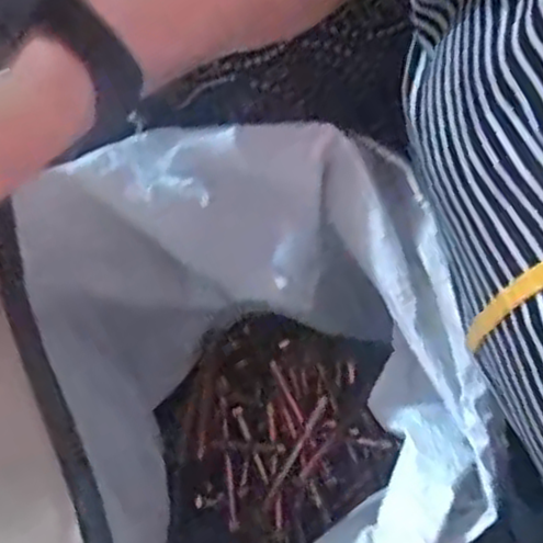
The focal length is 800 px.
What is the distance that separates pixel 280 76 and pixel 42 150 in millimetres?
155

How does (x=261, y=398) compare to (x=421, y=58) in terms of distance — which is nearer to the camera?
(x=421, y=58)

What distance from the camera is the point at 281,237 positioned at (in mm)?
480

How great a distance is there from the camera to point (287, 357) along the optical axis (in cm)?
63.7

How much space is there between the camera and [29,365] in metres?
0.337

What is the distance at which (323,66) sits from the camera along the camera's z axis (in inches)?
17.59

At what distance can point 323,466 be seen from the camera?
23.39 inches

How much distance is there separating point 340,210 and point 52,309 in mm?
178

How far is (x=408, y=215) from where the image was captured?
1.393ft

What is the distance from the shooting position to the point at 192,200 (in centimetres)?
47.7

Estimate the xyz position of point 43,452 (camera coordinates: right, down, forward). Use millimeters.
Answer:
(-94, 75, 334)

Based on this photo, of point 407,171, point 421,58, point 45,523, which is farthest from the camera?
point 407,171

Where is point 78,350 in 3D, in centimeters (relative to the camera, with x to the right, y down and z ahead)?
(-11.8, 4.9, 49.4)

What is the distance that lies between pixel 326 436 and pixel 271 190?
0.235 metres

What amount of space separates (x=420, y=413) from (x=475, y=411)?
4.7cm

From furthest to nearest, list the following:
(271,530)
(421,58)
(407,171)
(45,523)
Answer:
(271,530) > (407,171) > (421,58) > (45,523)

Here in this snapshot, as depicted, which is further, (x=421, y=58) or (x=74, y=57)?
(x=421, y=58)

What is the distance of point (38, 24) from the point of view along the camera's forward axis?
33.8 cm

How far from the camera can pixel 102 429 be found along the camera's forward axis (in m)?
0.508

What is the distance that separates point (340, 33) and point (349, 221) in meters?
0.101

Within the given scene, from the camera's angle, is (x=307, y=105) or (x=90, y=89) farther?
(x=307, y=105)

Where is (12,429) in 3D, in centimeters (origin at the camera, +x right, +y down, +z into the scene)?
(-10.7, 6.6, 33.5)

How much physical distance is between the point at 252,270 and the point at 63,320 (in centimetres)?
11.8
